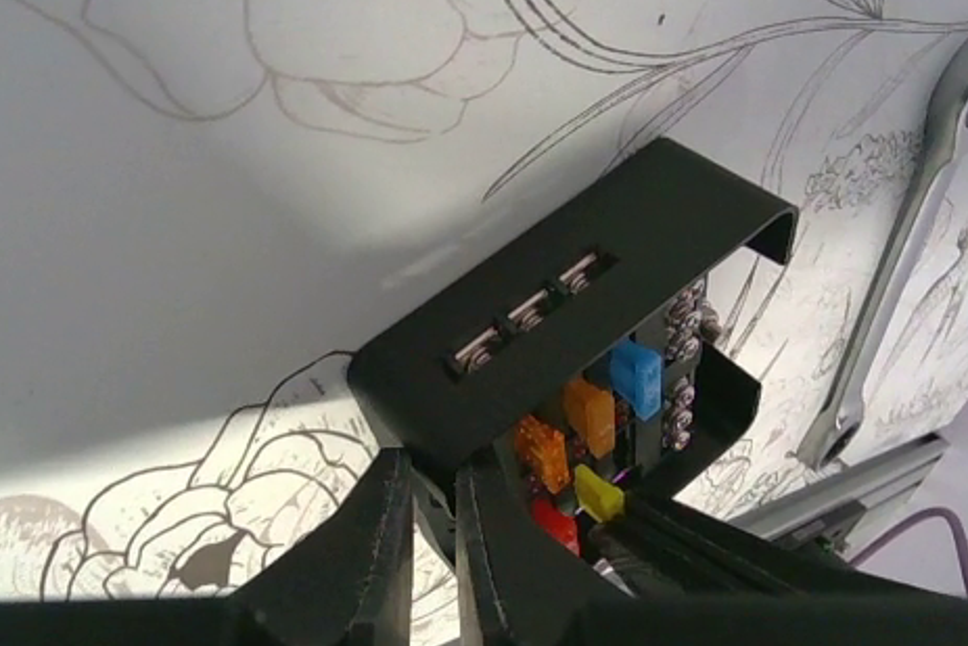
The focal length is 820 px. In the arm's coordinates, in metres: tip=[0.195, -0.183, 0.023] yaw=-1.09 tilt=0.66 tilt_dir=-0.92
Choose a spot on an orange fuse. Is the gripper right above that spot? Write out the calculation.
Orange fuse: pixel (590, 406)
Going straight down, the gripper lands at: (378, 433)
Offset right in the image: about 0.036 m
Offset up in the image: about 0.002 m
Image right, in the arm's axes = (cos(yaw), sin(yaw)) = (cos(-1.09), sin(-1.09)) = (0.462, -0.887)
Image up, in the arm's axes = (-sin(yaw), cos(yaw)) = (0.887, 0.462)
Move = offset right * image right + offset up * image up = 0.036 * (0.462, -0.887) + 0.002 * (0.887, 0.462) = (0.018, -0.031) m
Target = tip + move = (0.195, -0.183) + (0.018, -0.031) = (0.213, -0.214) m
Length of the move = sqrt(0.018^2 + (-0.031)^2) = 0.036 m
Lined up (within 0.02 m)? 0.036 >= 0.02, so no
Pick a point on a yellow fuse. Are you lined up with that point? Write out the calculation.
Yellow fuse: pixel (598, 496)
Going straight down, the gripper lands at: (378, 433)
Offset right in the image: about 0.042 m
Offset up in the image: about -0.031 m
Image right, in the arm's axes = (cos(yaw), sin(yaw)) = (cos(-1.09), sin(-1.09)) = (0.462, -0.887)
Image up, in the arm's axes = (-sin(yaw), cos(yaw)) = (0.887, 0.462)
Move = offset right * image right + offset up * image up = 0.042 * (0.462, -0.887) + (-0.031) * (0.887, 0.462) = (-0.008, -0.052) m
Target = tip + move = (0.195, -0.183) + (-0.008, -0.052) = (0.187, -0.235) m
Length of the move = sqrt((-0.008)^2 + (-0.052)^2) = 0.053 m
Lined up (within 0.02 m)? 0.053 >= 0.02, so no
